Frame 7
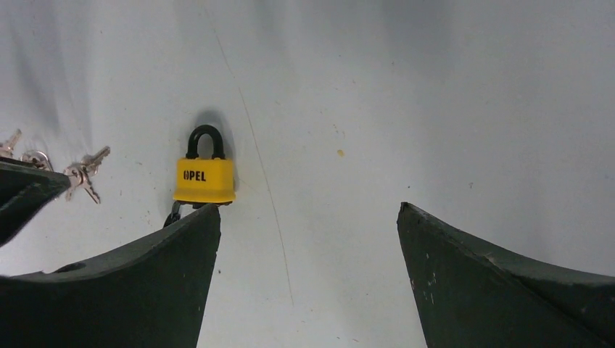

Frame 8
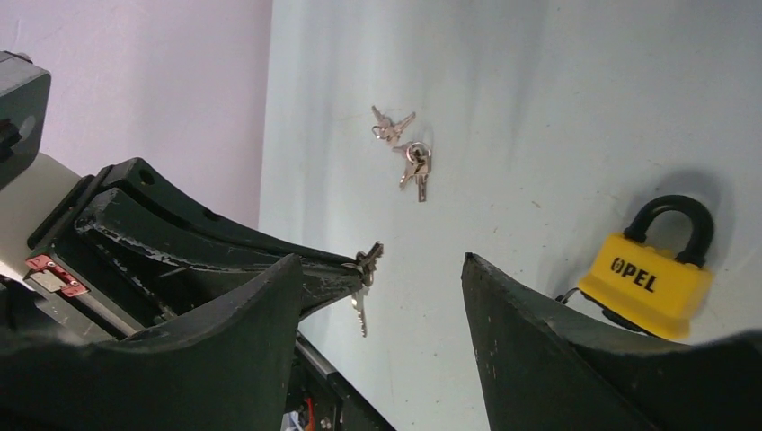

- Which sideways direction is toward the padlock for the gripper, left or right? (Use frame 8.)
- right
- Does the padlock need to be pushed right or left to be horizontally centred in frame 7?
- right
